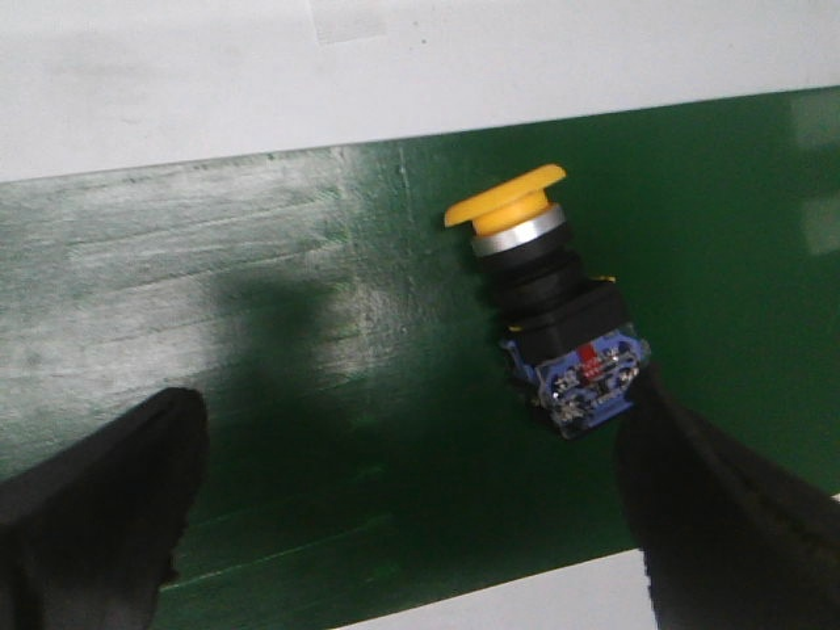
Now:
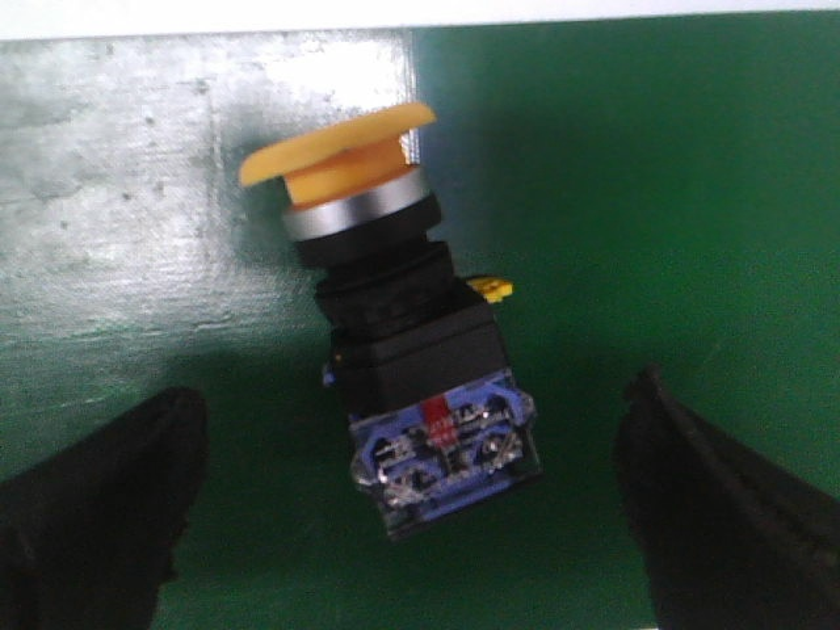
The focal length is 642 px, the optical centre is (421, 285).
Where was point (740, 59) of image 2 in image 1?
[556, 149]
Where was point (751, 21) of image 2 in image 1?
[560, 123]
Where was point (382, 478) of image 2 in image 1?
moved
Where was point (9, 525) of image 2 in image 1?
on the gripper
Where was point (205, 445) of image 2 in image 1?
on the gripper
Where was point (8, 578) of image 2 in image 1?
on the gripper
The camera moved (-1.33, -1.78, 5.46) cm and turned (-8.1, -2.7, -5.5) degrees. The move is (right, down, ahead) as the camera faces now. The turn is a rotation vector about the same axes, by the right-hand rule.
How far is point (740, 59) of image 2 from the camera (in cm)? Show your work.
In image 1: (556, 149)
Lens distortion: small
With the camera's turn undone = (556, 149) rotated by (8.1, 2.7, 5.5) degrees = (612, 65)
Disparity in x = 612 - 740 = -128 px
Pixels from centre = 612 - 421 = 191 px
Depth = (focal length * move right - pixels from centre * move ahead) / disparity = (642 * (-1.33) - 191 * 5.46) / (-128) = (-853.86 - 1042.86) / (-128) = -1896.72 / (-128) = 14.8 cm
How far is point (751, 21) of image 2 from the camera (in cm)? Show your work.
In image 1: (560, 123)
Lens distortion: small
With the camera's turn undone = (560, 123) rotated by (8.1, 2.7, 5.5) degrees = (620, 36)
Disparity in x = 620 - 751 = -131 px
Pixels from centre = 620 - 421 = 199 px
Depth = (focal length * move right - pixels from centre * move ahead) / disparity = (642 * (-1.33) - 199 * 5.46) / (-131) = (-853.86 - 1086.54) / (-131) = -1940.4 / (-131) = 14.8 cm
